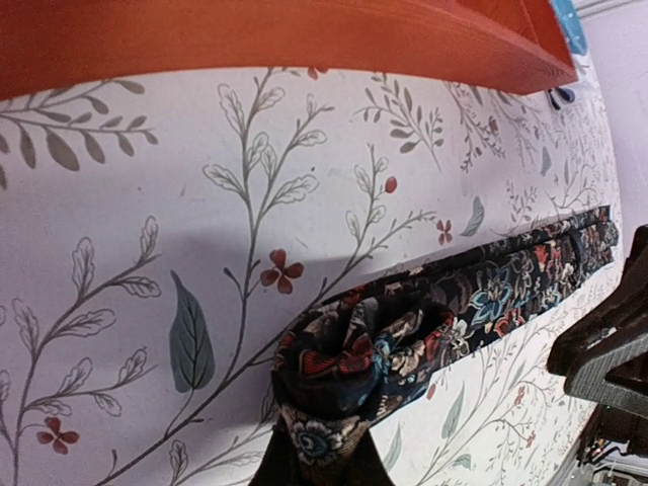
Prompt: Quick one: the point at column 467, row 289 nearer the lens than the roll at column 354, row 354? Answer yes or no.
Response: No

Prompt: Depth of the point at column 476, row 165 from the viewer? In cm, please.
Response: ~17.1 cm

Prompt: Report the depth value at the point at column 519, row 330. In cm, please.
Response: ~19.8 cm

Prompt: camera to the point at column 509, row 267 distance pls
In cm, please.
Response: ~16.2 cm

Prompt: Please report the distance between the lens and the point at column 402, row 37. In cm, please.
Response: ~10.1 cm

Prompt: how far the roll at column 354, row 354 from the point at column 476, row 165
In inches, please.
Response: ~5.5 in

